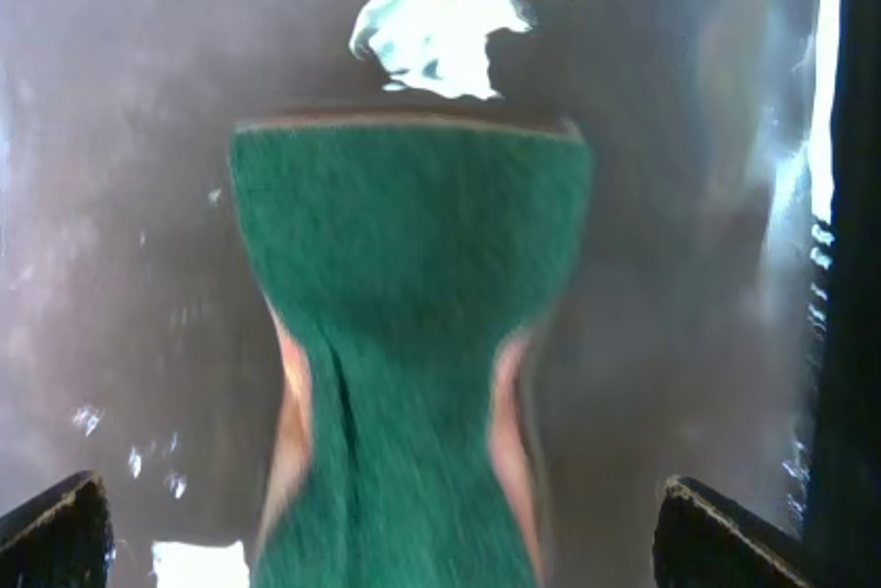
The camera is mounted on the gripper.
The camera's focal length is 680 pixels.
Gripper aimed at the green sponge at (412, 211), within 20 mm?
nope
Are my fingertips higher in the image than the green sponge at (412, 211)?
Nope.
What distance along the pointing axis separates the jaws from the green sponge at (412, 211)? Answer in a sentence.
Looking down the gripper's axis, the fingertips are behind the green sponge at (412, 211) by 0.02 m.
